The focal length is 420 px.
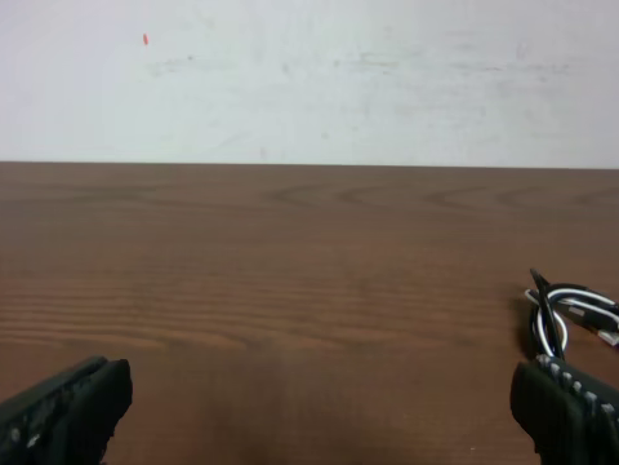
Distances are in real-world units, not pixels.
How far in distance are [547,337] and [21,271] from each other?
0.460 metres

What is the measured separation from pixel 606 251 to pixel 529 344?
0.629 feet

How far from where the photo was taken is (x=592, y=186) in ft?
1.846

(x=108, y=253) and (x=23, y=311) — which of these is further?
(x=108, y=253)

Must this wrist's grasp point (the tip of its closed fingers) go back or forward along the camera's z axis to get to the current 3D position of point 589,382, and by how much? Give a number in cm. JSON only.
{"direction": "back", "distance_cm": 1.9}

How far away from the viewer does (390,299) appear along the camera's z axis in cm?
36.8

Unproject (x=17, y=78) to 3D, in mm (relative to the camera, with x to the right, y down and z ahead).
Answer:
(-391, -207, 570)

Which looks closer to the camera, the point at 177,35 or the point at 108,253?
the point at 108,253

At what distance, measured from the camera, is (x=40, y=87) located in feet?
1.887

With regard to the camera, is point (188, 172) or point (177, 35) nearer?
point (177, 35)

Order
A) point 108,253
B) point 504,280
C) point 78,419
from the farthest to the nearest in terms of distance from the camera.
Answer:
point 108,253 → point 504,280 → point 78,419

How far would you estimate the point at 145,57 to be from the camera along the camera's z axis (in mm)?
553

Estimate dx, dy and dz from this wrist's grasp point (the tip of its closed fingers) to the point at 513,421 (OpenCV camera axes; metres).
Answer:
(0.130, 0.089, 0.170)

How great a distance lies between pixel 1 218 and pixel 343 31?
1.520 ft

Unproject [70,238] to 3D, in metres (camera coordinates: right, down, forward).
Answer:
(-0.253, 0.006, 0.450)

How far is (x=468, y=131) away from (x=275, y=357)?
17.48 inches

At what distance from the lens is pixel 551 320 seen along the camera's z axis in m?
0.302

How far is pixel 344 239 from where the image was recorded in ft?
1.469

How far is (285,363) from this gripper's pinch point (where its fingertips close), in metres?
0.223

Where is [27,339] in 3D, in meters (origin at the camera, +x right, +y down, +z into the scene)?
(-0.218, 0.082, 0.329)

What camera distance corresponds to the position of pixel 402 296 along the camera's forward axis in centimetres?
37.0

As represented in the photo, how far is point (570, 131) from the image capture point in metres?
0.587

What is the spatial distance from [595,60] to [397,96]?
0.868 ft

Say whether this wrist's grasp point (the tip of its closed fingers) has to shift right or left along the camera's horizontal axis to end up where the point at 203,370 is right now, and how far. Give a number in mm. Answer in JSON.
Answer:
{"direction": "left", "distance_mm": 79}

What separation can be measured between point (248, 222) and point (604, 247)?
0.389 meters

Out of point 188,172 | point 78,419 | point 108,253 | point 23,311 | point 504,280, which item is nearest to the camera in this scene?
point 78,419

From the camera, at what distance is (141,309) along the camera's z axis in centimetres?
35.8
